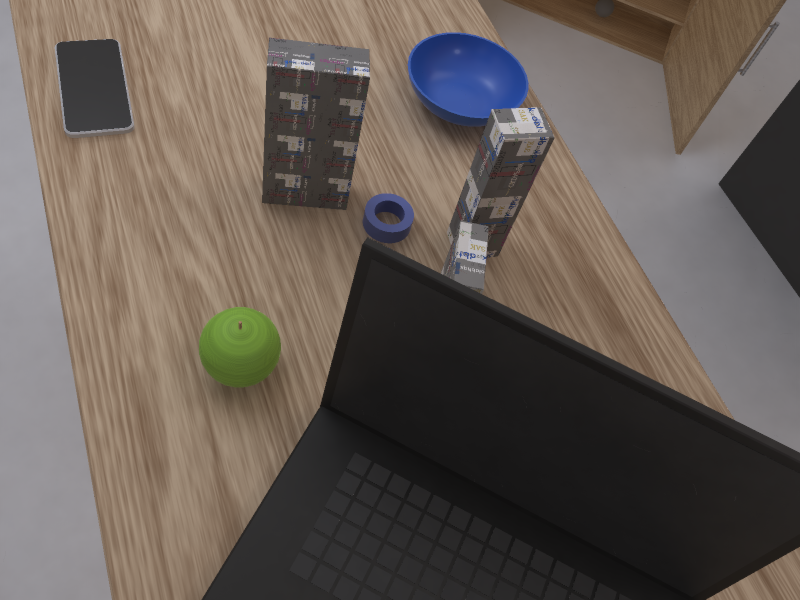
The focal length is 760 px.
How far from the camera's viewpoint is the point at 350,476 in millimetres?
641

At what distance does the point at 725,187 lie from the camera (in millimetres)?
2029

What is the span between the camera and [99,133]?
803 millimetres

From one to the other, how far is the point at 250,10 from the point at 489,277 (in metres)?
0.47

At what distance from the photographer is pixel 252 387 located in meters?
0.68

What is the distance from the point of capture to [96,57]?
857 mm

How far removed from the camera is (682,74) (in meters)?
2.13

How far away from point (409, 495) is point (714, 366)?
129.3 cm

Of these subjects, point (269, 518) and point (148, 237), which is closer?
point (269, 518)

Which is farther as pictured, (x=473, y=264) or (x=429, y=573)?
(x=473, y=264)

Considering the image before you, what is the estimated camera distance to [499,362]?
0.53m

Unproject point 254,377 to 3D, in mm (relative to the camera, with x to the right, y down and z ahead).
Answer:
(-123, 66, 647)

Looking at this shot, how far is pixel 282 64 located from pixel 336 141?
0.10 meters

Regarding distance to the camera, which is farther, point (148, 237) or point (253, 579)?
point (148, 237)

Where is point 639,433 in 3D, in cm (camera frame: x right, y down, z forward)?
(16.2, 9.0, 51.6)

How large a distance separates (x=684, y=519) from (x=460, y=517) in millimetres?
178

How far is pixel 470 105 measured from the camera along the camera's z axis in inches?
36.49
